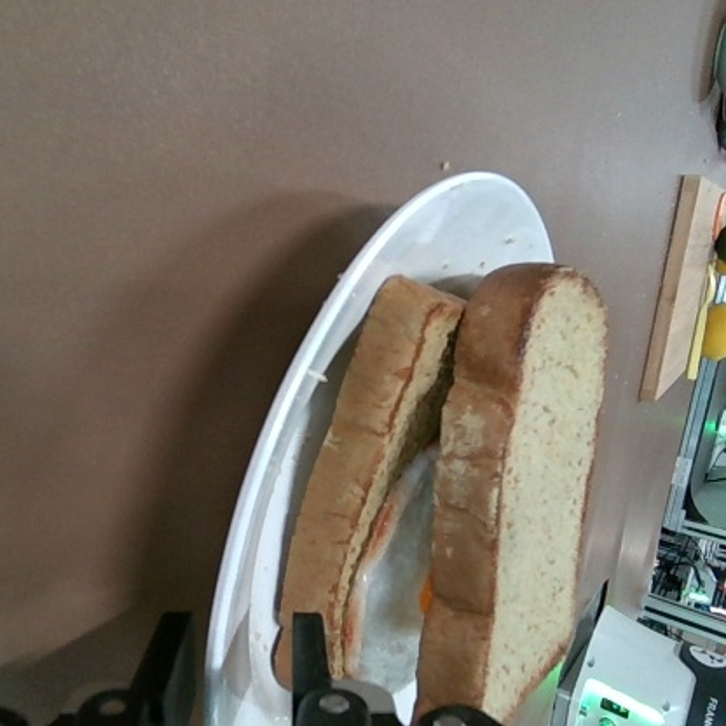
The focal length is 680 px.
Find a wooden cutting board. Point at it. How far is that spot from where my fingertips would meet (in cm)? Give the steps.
Where the fingertips would meet: pixel (242, 652), depth ≈ 16.4 cm
Wooden cutting board: pixel (700, 196), depth ≈ 68.9 cm
Ahead = object depth - fingertip depth = 68.9 - 16.4 = 52.5 cm
Right of the fingertips ≈ 43.8 cm
Down from the fingertips ≈ -26.8 cm
Total distance = √(ahead² + right² + down²) = √(52.5² + 43.8² + (-26.8)²) = 73.4 cm
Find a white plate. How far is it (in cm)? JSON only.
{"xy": [475, 224], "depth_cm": 20.1}
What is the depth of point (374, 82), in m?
0.191
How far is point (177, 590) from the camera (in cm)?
16.6
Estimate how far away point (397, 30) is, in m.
0.195
